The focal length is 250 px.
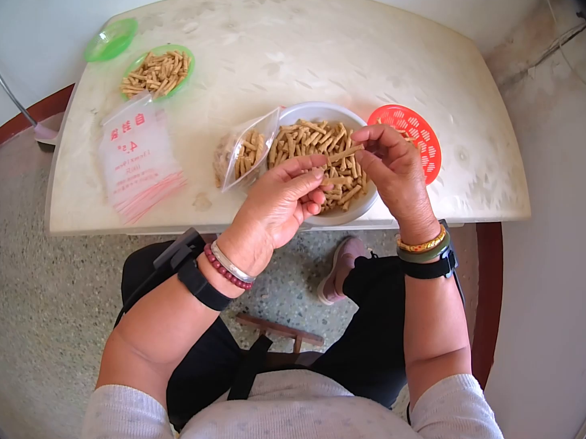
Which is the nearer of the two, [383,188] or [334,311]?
[383,188]

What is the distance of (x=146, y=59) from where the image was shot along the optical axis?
37.2 centimetres

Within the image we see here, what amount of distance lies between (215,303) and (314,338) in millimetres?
643

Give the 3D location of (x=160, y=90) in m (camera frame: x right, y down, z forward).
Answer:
(-0.239, -0.244, 0.364)

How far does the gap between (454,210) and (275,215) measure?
1.403 feet

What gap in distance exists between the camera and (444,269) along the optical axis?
0.253 m

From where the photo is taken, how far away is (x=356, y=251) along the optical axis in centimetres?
81.3

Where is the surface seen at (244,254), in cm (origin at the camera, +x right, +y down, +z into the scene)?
(-4.9, 3.6, 24.8)

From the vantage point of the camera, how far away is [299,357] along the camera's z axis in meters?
0.470

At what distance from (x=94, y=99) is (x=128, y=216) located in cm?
32.6

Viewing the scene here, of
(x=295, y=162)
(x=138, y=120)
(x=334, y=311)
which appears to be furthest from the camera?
(x=334, y=311)

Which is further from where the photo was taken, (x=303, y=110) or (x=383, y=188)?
(x=303, y=110)

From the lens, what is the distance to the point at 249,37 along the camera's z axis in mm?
451

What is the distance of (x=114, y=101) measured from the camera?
390 millimetres

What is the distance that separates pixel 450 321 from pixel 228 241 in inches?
11.40

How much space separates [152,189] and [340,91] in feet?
1.336

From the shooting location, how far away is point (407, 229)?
10.42 inches

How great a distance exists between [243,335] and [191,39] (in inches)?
35.39

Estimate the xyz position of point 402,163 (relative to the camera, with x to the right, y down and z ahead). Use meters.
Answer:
(0.118, -0.060, 0.242)

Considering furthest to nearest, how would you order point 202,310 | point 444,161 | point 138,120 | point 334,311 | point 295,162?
point 334,311, point 444,161, point 138,120, point 295,162, point 202,310

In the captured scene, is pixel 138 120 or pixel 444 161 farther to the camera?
pixel 444 161

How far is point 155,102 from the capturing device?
0.361 metres

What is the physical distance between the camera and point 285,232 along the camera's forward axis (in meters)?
0.281
